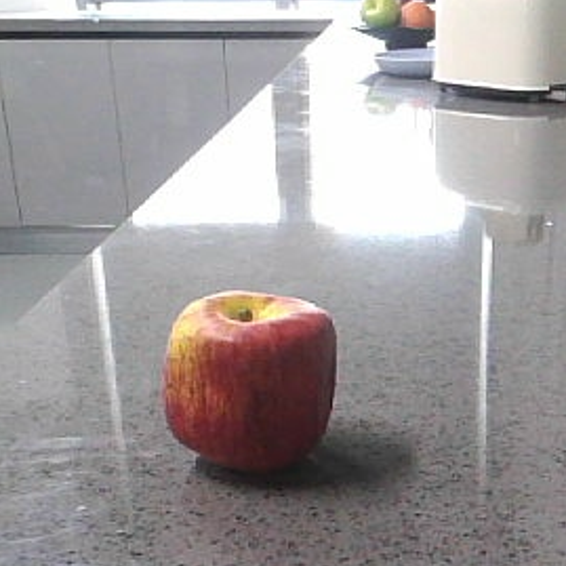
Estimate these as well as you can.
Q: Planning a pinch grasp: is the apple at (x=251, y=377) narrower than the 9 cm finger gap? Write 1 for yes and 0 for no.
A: 1
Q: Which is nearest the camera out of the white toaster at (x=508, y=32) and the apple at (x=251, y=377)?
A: the apple
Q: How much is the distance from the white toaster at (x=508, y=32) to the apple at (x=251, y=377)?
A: 125.0 cm
